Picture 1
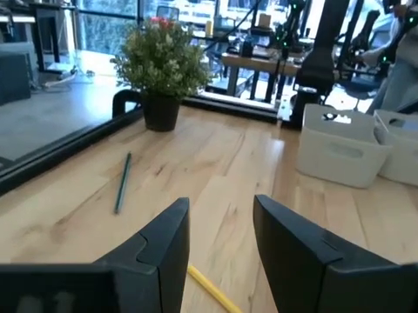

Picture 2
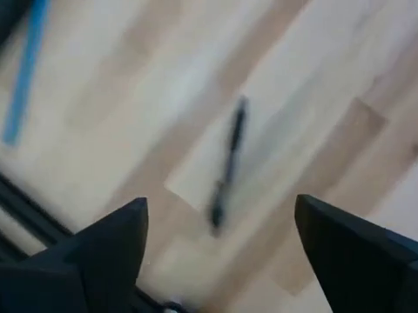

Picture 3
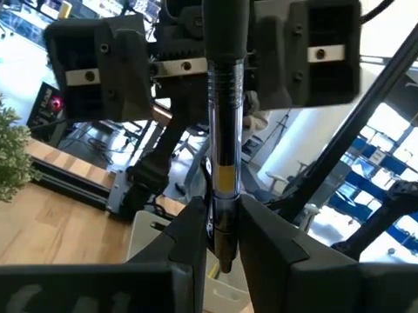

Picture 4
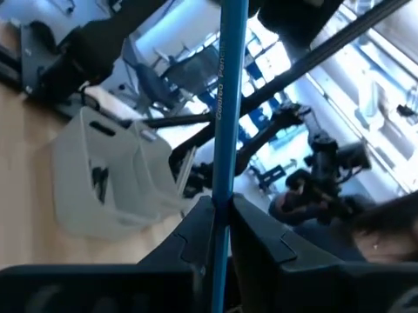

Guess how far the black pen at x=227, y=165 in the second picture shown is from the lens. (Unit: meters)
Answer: Roughly 0.29 meters.
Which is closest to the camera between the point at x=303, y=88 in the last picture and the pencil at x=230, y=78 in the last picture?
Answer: The pencil at x=230, y=78 in the last picture.
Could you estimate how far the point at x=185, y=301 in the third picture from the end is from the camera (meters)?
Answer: Roughly 0.29 meters.
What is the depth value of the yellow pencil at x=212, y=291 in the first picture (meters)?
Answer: Roughly 0.26 meters.
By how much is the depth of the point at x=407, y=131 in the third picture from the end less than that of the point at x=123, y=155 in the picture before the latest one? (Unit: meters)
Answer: 2.46 meters.
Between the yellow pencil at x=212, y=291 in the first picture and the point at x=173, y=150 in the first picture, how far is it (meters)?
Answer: Roughly 0.31 meters.
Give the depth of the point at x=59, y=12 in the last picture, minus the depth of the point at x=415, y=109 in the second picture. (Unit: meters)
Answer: 2.55 meters.
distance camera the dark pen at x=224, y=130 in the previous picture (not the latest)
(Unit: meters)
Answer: Roughly 0.09 meters.
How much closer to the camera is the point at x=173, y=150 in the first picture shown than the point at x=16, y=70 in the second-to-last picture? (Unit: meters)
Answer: 2.98 meters.
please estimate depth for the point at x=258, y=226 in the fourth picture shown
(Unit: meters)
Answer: Roughly 0.08 meters.
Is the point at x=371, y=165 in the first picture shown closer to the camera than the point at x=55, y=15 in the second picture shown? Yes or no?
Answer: No.
